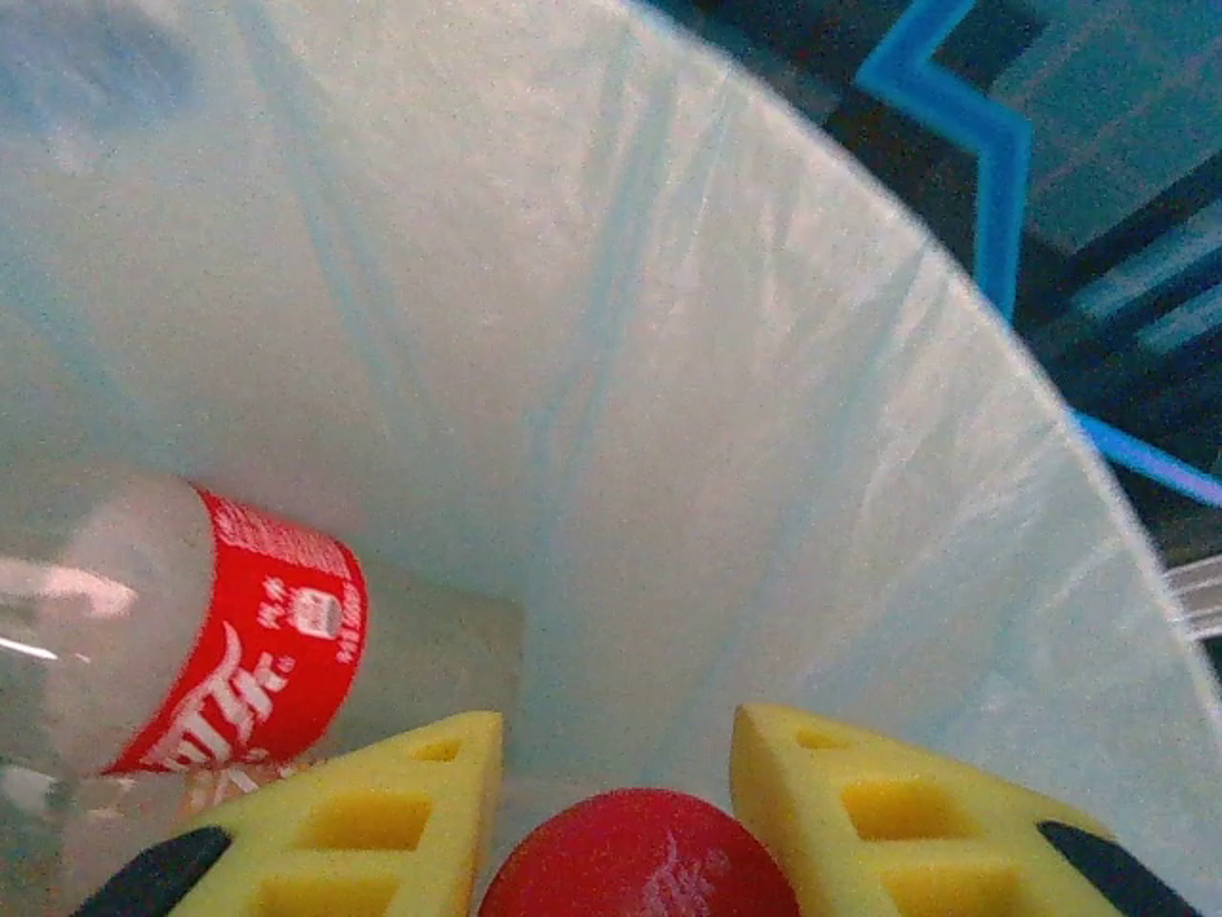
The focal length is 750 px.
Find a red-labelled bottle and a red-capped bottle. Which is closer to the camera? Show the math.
Red-labelled bottle: at (247, 650), depth: about 15.6 cm
Red-capped bottle: at (640, 870), depth: about 6.5 cm
Comparison: 6.5 < 15.6
Answer: red-capped bottle
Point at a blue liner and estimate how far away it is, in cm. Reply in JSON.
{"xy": [766, 384], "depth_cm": 15.1}
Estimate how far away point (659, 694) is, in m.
0.181
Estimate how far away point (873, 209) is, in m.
0.133
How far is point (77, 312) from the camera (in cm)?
13.2
